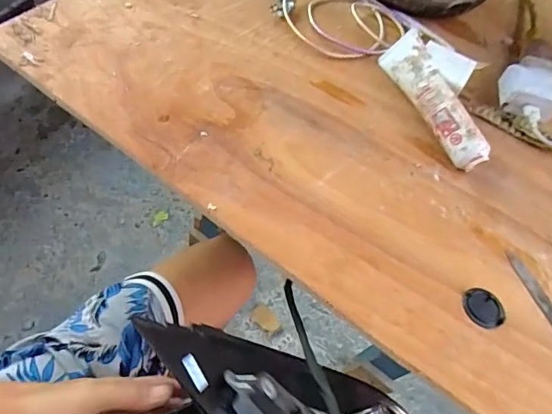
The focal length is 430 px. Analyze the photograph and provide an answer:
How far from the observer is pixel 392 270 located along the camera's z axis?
14.41 inches

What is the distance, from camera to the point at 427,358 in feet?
1.09

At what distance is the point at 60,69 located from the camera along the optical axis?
412mm

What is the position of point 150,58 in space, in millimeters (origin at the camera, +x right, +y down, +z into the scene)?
(-135, -160, 447)

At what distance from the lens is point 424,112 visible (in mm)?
449

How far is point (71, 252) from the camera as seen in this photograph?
1067mm

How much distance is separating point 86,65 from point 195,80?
0.370 ft

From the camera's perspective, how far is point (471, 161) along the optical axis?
0.42 meters

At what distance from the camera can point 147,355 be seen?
0.47 m

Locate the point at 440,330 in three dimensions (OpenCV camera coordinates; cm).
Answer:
(12.2, 9.2, 34.4)

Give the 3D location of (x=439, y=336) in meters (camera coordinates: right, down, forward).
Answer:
(0.120, 0.096, 0.342)

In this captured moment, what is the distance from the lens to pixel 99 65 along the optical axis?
0.42 m

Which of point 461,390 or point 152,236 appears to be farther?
point 152,236

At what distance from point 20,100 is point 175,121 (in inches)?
43.39

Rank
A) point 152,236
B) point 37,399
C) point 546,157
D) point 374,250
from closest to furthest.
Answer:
point 37,399
point 374,250
point 546,157
point 152,236

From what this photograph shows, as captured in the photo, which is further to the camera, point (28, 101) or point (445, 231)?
point (28, 101)

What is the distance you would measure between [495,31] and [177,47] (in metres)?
0.43

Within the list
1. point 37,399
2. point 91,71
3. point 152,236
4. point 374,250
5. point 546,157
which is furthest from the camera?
point 152,236

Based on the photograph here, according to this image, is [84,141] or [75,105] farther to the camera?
[84,141]

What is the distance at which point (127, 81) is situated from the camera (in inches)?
16.62

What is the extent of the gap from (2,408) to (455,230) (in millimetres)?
385

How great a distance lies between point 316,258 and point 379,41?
29.5 centimetres

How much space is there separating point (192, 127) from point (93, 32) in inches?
6.61
